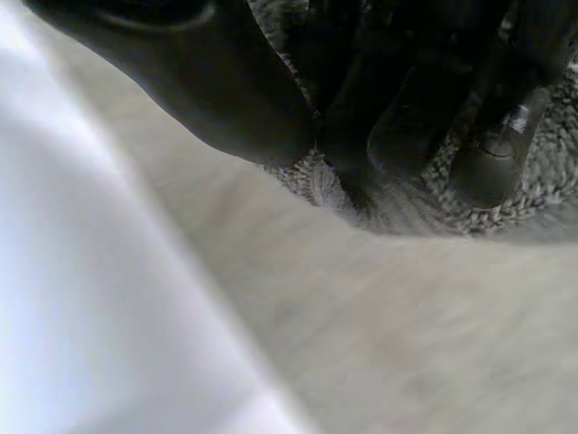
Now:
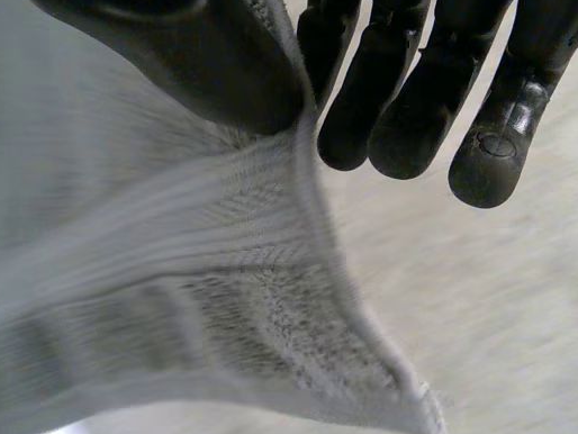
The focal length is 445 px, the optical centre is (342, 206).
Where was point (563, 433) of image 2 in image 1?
out of view
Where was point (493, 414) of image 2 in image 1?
out of view
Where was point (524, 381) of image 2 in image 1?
out of view
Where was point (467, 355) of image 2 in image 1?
out of view
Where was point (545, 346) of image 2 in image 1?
out of view
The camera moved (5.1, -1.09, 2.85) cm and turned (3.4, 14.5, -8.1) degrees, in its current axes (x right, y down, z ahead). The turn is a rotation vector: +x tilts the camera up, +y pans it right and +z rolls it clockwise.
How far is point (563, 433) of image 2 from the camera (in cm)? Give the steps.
In image 1: out of view, so can't triangulate
Estimated depth ~ 53.0 cm
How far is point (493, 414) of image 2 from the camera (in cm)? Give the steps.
In image 1: out of view, so can't triangulate
Estimated depth ~ 53.1 cm
